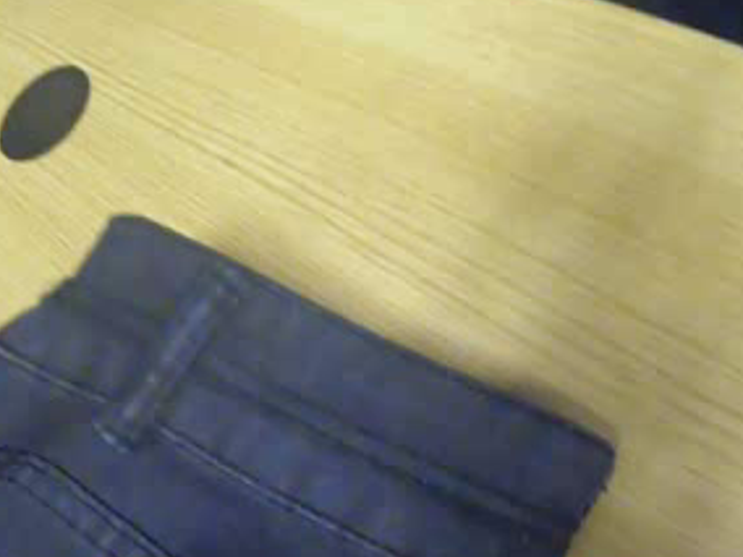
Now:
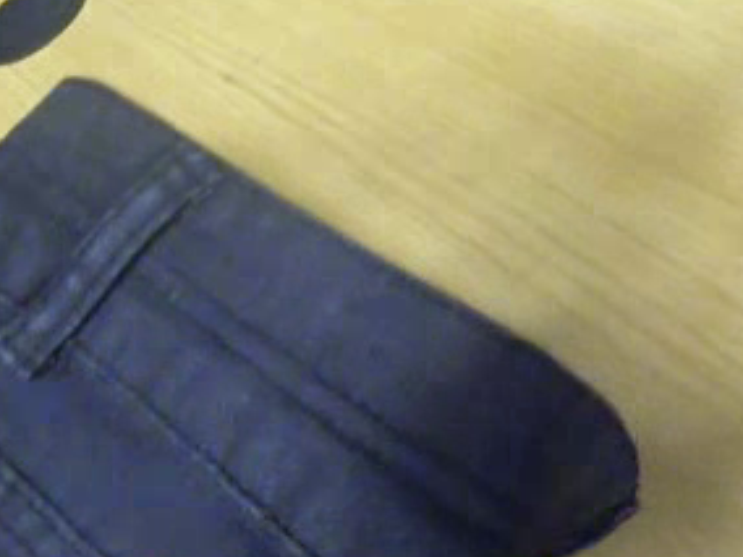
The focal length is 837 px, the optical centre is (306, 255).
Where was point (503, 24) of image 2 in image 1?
[459, 98]
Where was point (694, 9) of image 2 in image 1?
[619, 66]
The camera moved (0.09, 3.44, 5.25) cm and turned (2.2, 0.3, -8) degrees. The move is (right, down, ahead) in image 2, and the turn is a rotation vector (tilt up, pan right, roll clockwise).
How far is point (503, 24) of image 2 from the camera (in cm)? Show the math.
Match in image 1: (459, 98)
Lens distortion: too large to triangulate
Depth ≈ 23.6 cm
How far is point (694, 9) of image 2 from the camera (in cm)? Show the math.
Match in image 1: (619, 66)
Lens distortion: too large to triangulate
Depth ≈ 21.8 cm
